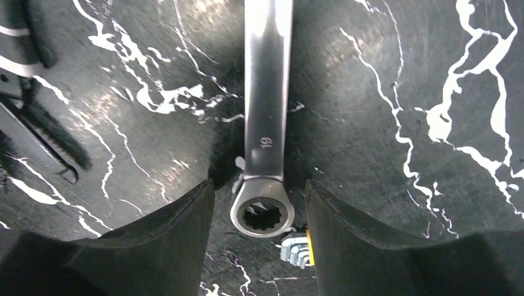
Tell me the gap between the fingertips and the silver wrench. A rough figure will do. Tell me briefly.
approx 20 millimeters
